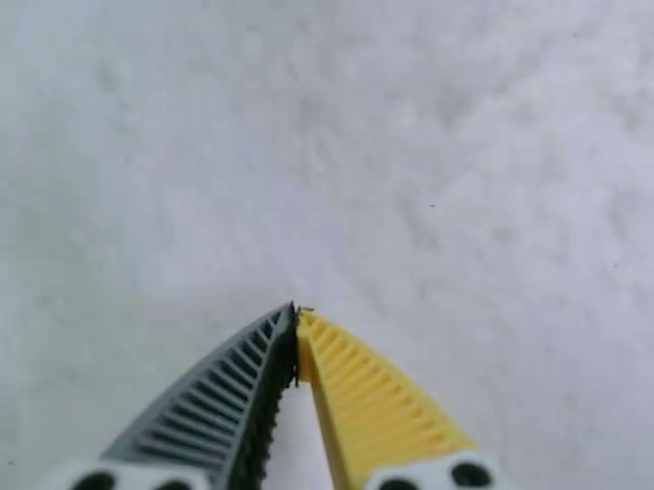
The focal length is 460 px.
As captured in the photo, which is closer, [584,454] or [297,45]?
[584,454]

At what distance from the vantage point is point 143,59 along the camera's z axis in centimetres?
15.2

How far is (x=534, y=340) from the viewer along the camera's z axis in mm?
134

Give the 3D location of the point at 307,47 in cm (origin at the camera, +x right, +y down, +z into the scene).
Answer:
(-0.7, -6.4, 14.9)

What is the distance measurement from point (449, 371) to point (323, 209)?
0.198 ft

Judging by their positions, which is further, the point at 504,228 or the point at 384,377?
the point at 504,228

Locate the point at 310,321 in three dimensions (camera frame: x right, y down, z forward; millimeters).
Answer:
(-5, 19, 119)

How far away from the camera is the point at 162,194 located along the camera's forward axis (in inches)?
5.74

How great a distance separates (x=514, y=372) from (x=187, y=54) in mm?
142

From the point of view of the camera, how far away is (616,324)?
0.13m

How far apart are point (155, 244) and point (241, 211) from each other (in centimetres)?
2.9

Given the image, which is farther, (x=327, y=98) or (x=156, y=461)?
(x=327, y=98)

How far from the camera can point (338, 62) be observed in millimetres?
148

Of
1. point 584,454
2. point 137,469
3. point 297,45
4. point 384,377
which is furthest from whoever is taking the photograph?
point 297,45

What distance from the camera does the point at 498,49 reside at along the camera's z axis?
0.476ft

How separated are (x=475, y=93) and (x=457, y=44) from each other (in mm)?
17

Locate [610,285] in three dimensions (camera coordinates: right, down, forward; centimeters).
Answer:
(8.2, 1.1, 13.4)

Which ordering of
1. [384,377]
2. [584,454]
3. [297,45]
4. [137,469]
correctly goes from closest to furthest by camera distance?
1. [137,469]
2. [384,377]
3. [584,454]
4. [297,45]

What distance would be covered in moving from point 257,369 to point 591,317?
98mm

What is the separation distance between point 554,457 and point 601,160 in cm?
8.7

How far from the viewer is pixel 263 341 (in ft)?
0.36

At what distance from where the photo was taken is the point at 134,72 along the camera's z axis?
0.15 m

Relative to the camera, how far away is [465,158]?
0.14m
